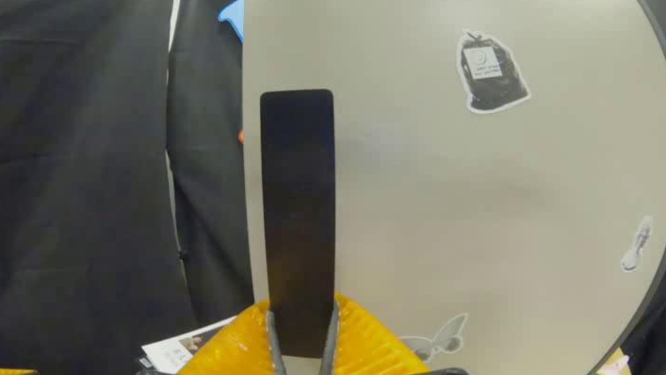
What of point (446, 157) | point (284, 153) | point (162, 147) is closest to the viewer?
point (284, 153)

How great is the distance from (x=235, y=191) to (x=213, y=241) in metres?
0.24

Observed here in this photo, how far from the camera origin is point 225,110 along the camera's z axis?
2.886ft

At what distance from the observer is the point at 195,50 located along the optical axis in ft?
2.76

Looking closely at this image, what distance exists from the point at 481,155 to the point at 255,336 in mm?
140

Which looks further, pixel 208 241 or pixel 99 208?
pixel 208 241

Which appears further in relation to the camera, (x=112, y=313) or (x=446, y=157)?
(x=112, y=313)

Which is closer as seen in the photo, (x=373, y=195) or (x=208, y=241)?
(x=373, y=195)

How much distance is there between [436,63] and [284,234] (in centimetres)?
12.2

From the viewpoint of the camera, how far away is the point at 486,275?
0.15 metres

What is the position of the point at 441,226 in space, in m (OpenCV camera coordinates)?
(0.057, 0.023, 0.149)

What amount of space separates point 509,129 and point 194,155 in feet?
3.10

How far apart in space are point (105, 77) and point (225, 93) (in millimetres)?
409

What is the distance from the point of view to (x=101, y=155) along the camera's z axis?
0.70 m

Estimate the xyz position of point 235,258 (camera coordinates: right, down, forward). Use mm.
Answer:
(-323, 276, 956)

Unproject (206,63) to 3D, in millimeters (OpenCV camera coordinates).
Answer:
(-404, -464, 850)

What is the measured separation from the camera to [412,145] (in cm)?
14.8

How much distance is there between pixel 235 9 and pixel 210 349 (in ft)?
3.28

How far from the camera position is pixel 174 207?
0.99 meters

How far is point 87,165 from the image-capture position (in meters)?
0.67

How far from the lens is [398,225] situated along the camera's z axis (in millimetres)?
153

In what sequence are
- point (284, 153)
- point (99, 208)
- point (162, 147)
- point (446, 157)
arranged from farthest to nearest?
point (162, 147) → point (99, 208) → point (446, 157) → point (284, 153)

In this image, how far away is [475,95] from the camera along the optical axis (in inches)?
5.39
